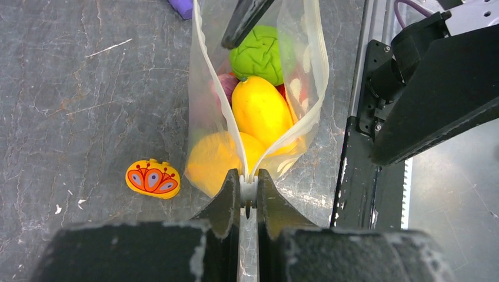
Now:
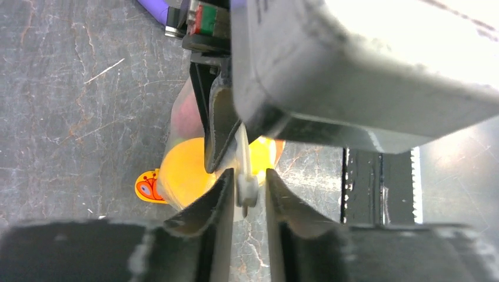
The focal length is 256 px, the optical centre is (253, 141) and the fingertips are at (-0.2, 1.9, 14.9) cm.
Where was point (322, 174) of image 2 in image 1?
[316, 188]
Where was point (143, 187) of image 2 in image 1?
[134, 175]
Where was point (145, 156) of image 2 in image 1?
[139, 143]
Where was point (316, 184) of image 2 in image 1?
[309, 198]
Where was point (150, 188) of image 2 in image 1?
[142, 178]
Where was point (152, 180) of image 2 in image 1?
[145, 170]
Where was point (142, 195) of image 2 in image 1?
[132, 184]
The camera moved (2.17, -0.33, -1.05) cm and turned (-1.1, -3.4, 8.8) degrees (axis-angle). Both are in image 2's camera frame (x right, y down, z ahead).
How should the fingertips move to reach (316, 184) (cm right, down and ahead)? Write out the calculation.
Same point in image 1: (309, 198)
Lens distortion: small
Without the rotation = (309, 198) rotated by (1.1, 3.4, -8.8) degrees = (333, 183)
Shift in x = 333 - 316 = 17 px
Pixels from centre = 333 - 253 = 80 px
Depth = (focal length × move right - pixels from centre × move ahead) / shift = (256 × 2.17 - 80 × (-1.05)) / 17 = (555.52 - (-84)) / 17 = 639.52 / 17 = 37.6 cm
Right of the camera = (x - centre x) × depth / focal length = (316 - 253) × 37.6 / 256 = 9.3 cm
Down from the camera = (y - centre y) × depth / focal length = (184 - 141) × 37.6 / 256 = 6.3 cm
From the fingertips = (right, down, depth) - fingertips = (9.3, 6.3, 37.6) - (-0.2, 1.9, 14.9) = (9.5, 4.4, 22.7) cm
If I closed now, would that point be between the fingertips? no
